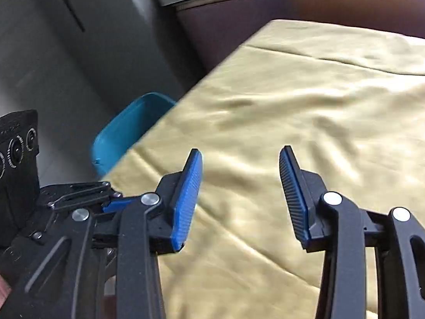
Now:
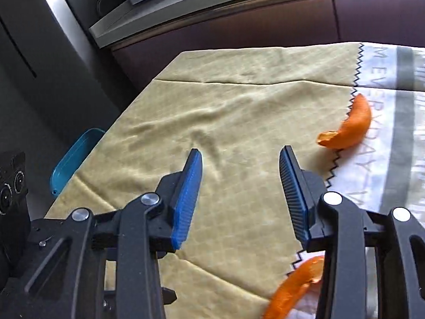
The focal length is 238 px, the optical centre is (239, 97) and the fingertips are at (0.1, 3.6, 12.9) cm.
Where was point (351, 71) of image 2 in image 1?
out of view
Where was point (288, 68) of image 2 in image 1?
[414, 59]
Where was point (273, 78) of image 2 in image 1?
[401, 68]
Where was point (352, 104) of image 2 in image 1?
out of view
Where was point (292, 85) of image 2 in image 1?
out of view
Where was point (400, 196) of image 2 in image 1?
out of view
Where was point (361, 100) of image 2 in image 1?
out of view
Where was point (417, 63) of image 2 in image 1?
out of view
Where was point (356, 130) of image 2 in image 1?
out of view
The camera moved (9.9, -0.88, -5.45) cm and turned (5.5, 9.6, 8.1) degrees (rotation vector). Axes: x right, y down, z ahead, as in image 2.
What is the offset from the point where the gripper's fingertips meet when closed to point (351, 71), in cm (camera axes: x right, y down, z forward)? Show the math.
In image 1: out of view, so can't triangulate
Depth ≈ 26.6 cm
Right of the camera ≈ 13.7 cm
Down from the camera ≈ -3.1 cm
From the fingertips = (right, down, depth) − fingertips = (13.7, -3.1, 26.6) − (0.1, 3.6, 12.9) = (13.6, -6.7, 13.7) cm
Between the fingers? no
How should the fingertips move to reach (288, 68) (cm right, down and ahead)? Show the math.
In image 1: (414, 59)
Lens distortion: too large to triangulate
Depth ≈ 31.9 cm
Right of the camera = (x − centre x) × depth / focal length = (288 − 239) × 31.9 / 238 = 6.6 cm
Down from the camera = (y − centre y) × depth / focal length = (68 − 97) × 31.9 / 238 = -3.9 cm
From the fingertips = (right, down, depth) − fingertips = (6.6, -3.9, 31.9) − (0.1, 3.6, 12.9) = (6.5, -7.5, 19.0) cm
Between the fingers? no
